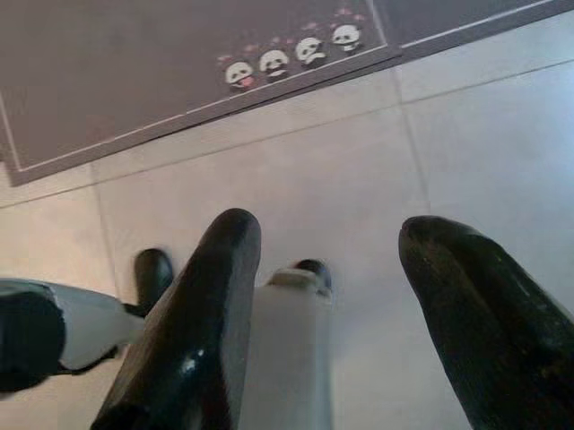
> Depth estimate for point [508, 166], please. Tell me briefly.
Along the camera's viewing axis, point [508, 166] is 57.4 centimeters out.
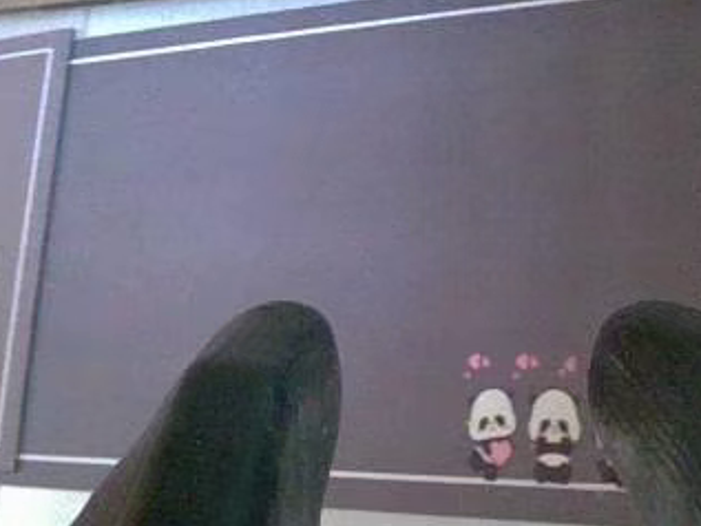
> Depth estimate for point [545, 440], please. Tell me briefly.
Along the camera's viewing axis, point [545, 440] is 69.9 centimeters out.
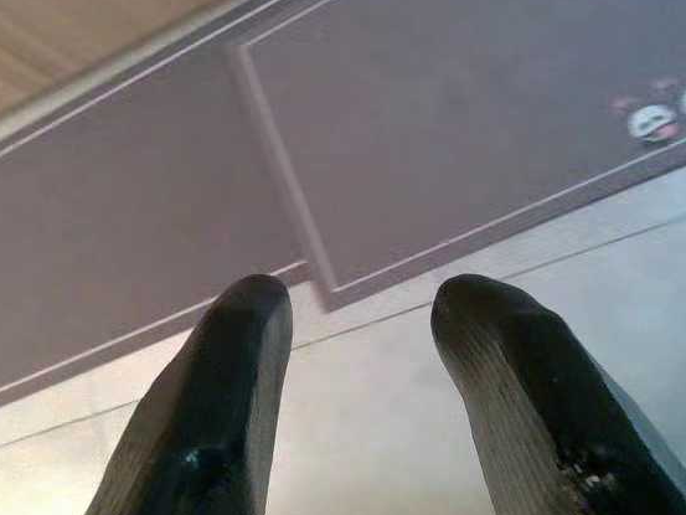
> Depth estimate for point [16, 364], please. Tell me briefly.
Along the camera's viewing axis, point [16, 364] is 90.8 centimeters out.
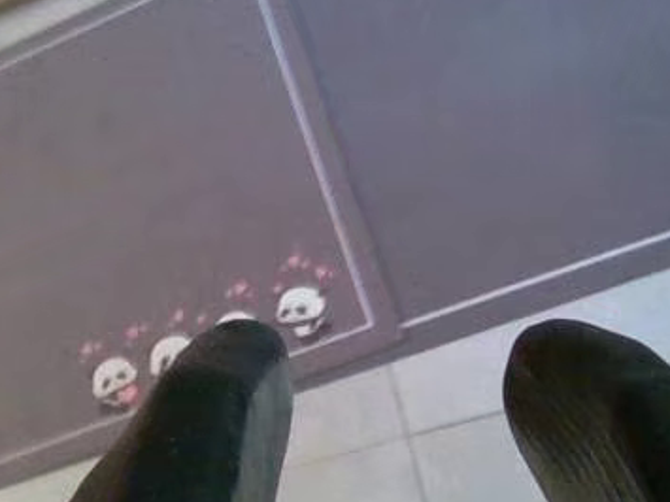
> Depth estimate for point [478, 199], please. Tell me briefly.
Along the camera's viewing axis, point [478, 199] is 69.7 centimeters out.
